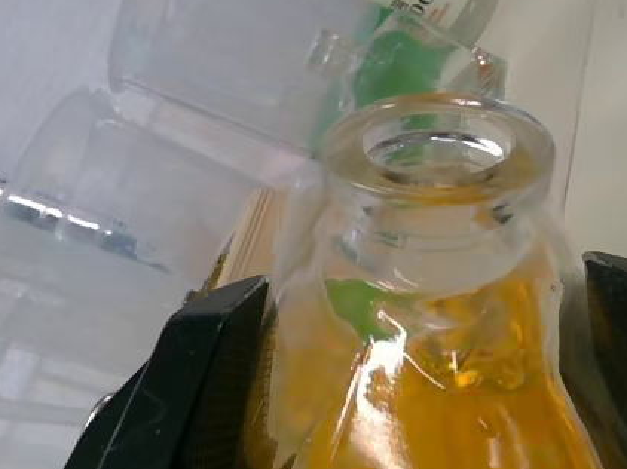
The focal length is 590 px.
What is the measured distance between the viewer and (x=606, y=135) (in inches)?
9.67

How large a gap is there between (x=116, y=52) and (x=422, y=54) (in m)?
0.222

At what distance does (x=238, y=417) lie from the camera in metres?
0.078

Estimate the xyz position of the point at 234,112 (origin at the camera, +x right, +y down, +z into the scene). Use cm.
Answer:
(-5.8, -9.1, 44.1)

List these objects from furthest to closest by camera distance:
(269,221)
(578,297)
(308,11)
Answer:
1. (308,11)
2. (269,221)
3. (578,297)

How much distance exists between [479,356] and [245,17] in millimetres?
418

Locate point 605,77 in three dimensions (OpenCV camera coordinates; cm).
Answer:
(13.8, -7.5, 26.4)

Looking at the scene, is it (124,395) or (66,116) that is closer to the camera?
(124,395)

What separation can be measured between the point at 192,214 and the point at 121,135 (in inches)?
3.37

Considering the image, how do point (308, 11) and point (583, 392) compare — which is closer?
point (583, 392)

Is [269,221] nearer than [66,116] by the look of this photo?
Yes

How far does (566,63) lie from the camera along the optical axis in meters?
0.304

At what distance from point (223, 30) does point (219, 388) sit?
413mm

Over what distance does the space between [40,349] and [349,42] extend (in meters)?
0.293

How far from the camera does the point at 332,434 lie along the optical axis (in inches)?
3.07

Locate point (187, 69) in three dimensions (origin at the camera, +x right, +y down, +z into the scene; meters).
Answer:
(-0.090, -0.120, 0.434)

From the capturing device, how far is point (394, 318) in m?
0.088

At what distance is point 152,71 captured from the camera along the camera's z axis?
1.405 feet

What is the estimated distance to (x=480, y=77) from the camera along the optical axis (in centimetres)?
36.5

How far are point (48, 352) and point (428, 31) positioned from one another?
33.0 cm

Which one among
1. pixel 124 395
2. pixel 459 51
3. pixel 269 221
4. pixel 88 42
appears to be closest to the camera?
pixel 124 395

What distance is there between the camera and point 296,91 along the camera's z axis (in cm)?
45.4

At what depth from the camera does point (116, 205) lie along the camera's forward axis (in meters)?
0.412
